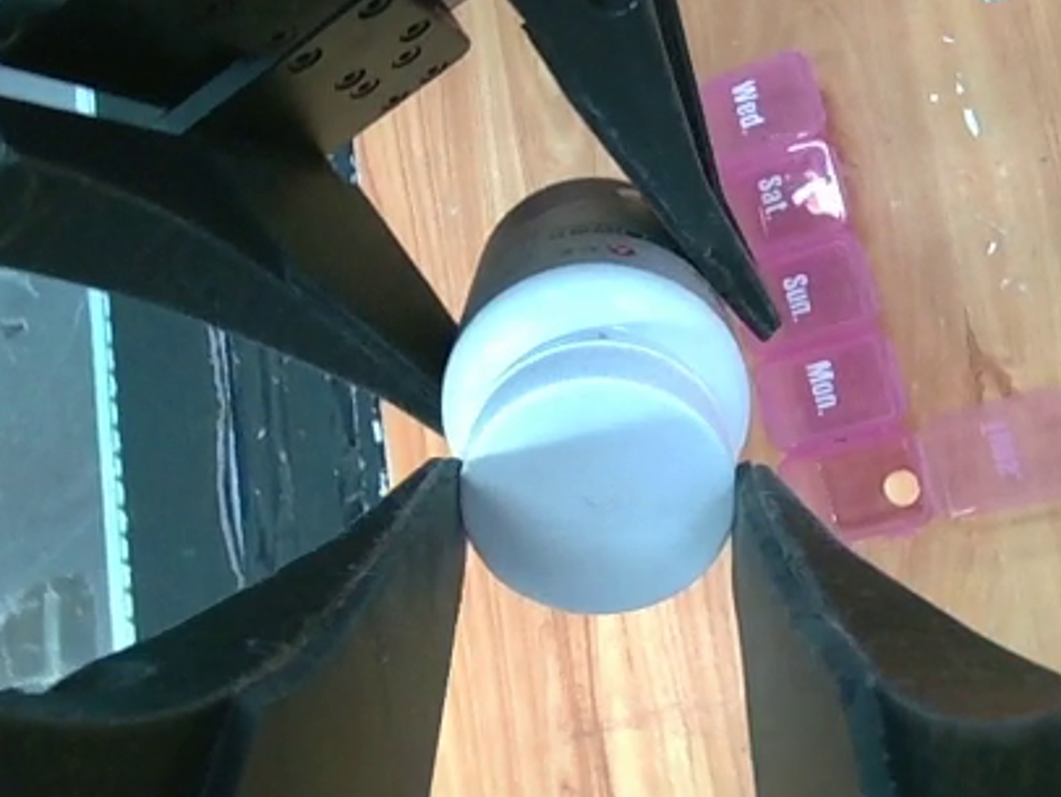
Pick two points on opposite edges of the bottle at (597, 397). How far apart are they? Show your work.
True span: about 4.8 cm
Opposite edges: (442, 397), (748, 397)
Apparent span = 748 - 442 = 306 px
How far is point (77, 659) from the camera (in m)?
0.392
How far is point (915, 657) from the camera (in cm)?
7.9
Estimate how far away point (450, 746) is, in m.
0.338
